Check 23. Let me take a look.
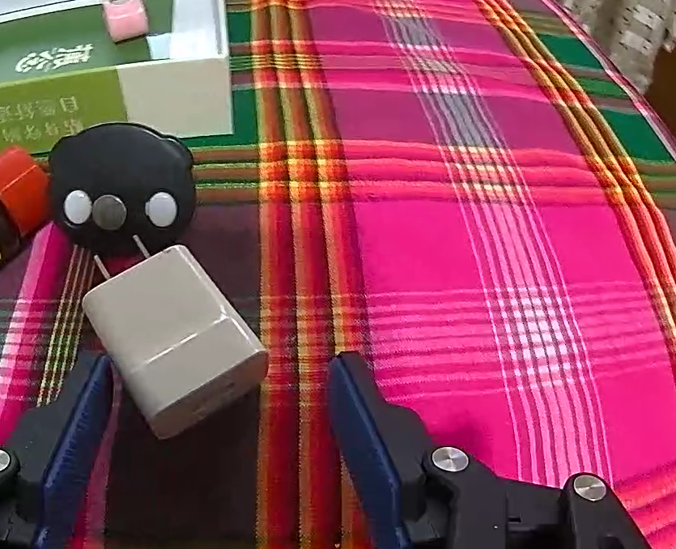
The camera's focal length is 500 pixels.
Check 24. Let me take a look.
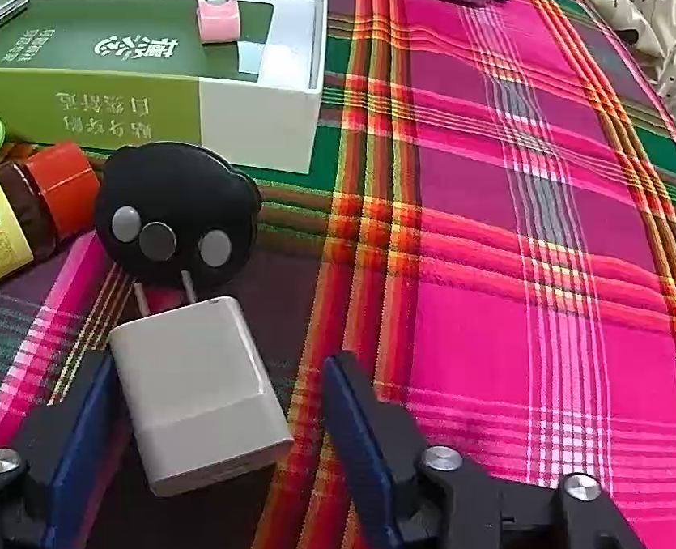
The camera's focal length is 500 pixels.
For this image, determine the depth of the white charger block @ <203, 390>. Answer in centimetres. About 10.2 cm from the camera.
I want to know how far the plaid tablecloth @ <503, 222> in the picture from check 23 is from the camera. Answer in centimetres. The depth is 17.0 cm.
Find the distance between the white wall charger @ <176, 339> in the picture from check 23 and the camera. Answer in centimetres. Maybe 11.0 cm.
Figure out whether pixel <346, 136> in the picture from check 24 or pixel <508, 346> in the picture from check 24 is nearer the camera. Should be pixel <508, 346> in the picture from check 24.
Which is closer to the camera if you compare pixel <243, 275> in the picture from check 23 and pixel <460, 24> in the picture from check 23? Pixel <243, 275> in the picture from check 23 is the nearer one.
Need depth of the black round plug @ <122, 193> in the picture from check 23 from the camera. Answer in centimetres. Maybe 13.3 cm.
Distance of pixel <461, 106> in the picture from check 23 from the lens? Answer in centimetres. Roughly 20.5 cm.
